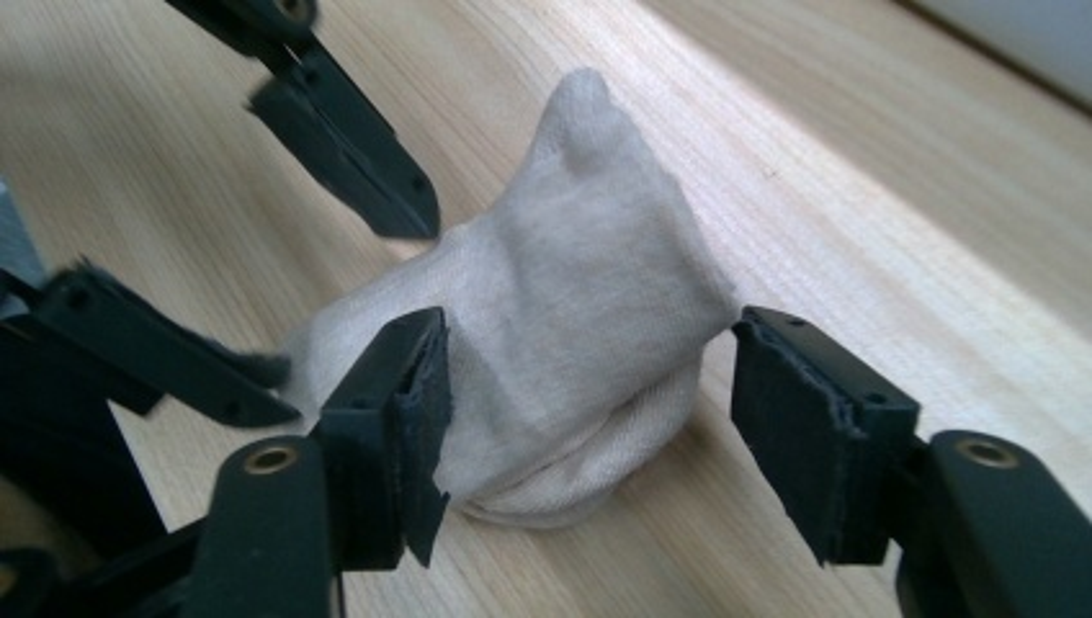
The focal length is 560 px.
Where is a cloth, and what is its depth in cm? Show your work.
Position in the image: (578, 287)
Edge pixels: (444, 238), (651, 457)
Span in pixels = √((651 − 444)² + (457 − 238)²) = 301 px
Real span ≈ 5.2 cm
Distance from the camera = focal length × real span ÷ span in pixels = 560 × 5.2 ÷ 301 = 9.7 cm
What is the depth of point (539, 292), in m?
0.09
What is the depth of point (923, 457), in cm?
6.2
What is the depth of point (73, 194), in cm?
16.0
